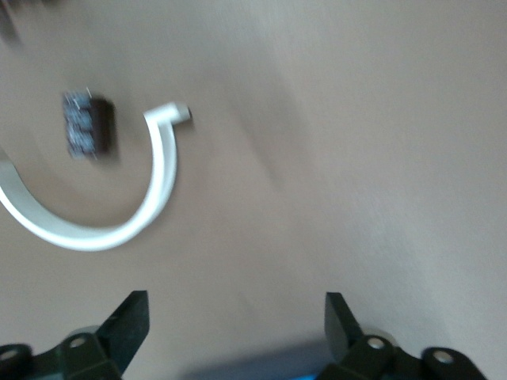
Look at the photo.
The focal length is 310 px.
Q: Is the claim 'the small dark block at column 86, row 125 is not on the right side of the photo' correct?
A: yes
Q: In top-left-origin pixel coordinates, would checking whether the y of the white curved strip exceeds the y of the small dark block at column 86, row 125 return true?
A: yes
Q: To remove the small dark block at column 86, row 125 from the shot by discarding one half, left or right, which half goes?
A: left
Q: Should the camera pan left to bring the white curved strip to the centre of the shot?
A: yes
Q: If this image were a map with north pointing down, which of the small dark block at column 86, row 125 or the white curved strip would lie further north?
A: the white curved strip
